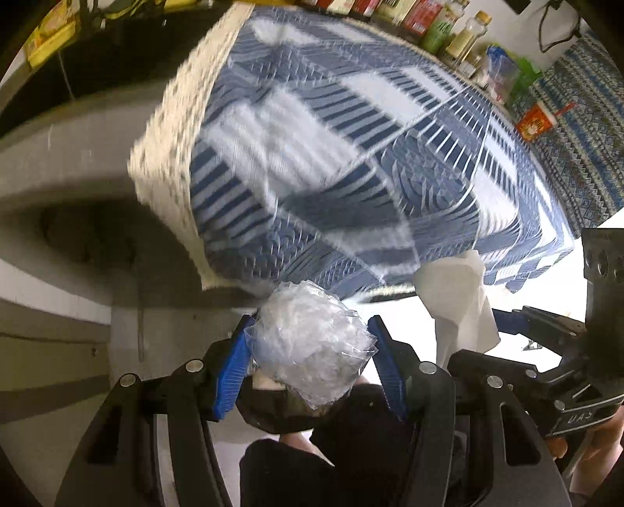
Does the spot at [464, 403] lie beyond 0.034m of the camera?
Yes.
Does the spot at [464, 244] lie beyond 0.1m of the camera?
Yes.
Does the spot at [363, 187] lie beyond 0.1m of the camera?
Yes.
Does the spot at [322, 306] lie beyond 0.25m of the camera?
No.
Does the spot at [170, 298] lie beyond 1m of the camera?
No.
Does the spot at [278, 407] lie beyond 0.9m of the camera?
No.
